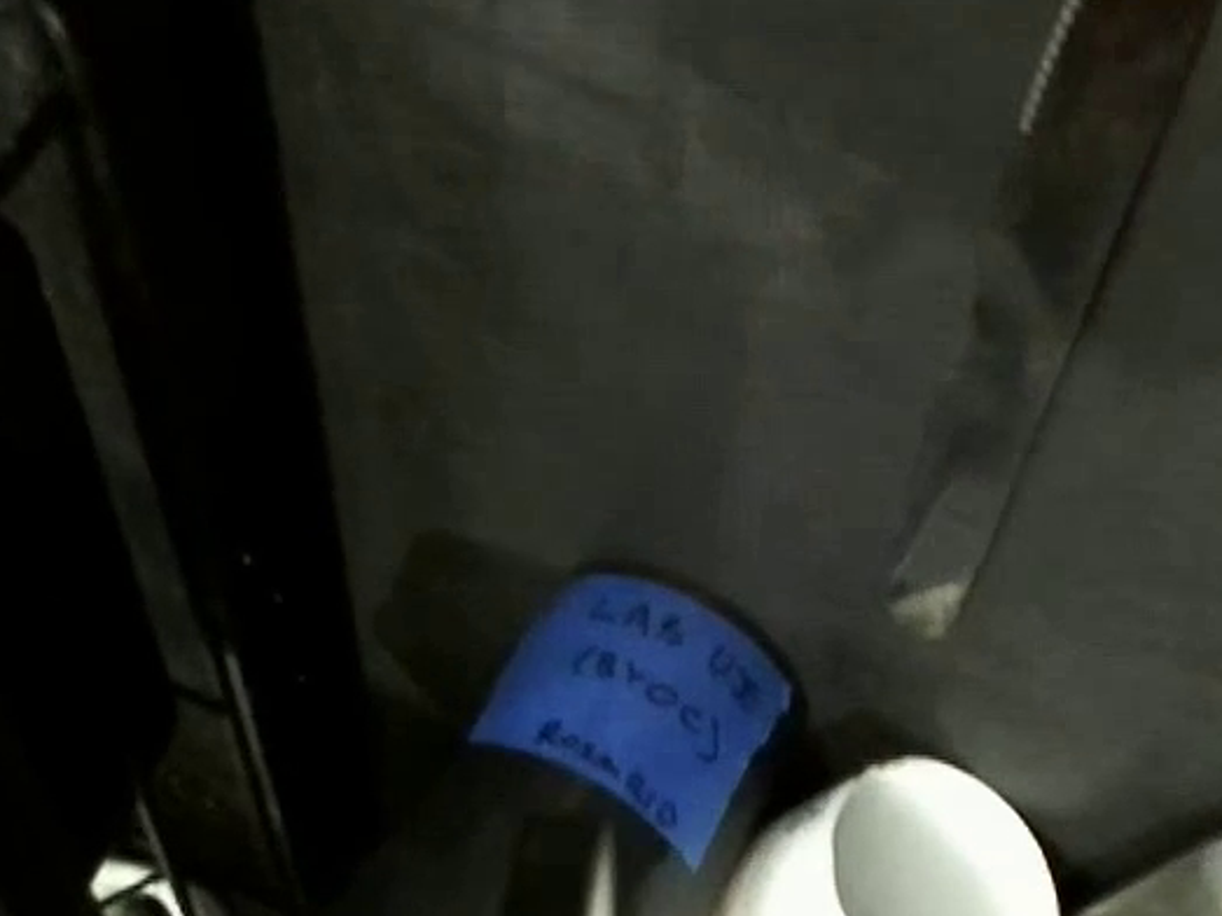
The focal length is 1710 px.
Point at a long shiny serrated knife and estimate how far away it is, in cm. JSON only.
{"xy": [1134, 15], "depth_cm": 21.7}
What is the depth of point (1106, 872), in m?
0.362
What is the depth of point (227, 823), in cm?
42.9
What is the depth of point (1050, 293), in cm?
25.6
